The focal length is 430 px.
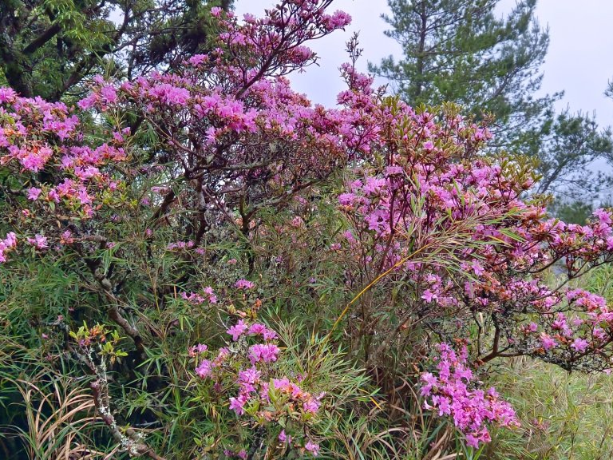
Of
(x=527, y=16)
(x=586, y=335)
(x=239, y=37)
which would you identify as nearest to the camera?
(x=586, y=335)

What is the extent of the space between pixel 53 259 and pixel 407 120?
1.62m

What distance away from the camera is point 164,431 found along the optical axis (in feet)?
5.60

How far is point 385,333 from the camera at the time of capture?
2001 millimetres

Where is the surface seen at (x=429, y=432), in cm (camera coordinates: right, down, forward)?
(57, 94, 202)

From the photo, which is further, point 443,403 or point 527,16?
point 527,16

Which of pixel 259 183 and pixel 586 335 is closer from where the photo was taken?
pixel 586 335

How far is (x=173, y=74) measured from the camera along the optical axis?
8.38 ft

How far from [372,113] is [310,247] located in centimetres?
85

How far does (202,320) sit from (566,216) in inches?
576

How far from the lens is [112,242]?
6.00ft

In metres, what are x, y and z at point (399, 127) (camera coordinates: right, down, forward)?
(0.36, -0.39, 1.67)

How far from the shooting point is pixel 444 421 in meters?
1.87

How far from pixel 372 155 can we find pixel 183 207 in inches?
42.8

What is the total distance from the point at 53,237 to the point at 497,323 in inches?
76.2

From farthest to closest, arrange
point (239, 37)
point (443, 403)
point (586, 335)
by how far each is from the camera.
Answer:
1. point (239, 37)
2. point (586, 335)
3. point (443, 403)

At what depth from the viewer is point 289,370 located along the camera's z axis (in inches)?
62.3

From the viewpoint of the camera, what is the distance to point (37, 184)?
197 centimetres

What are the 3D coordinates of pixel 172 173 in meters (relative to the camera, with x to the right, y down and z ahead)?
(-0.68, -0.28, 2.19)

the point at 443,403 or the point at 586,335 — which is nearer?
the point at 443,403

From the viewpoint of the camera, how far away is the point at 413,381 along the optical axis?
2.09 metres

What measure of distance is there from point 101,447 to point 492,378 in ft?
6.36

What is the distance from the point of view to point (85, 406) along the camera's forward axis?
156 centimetres
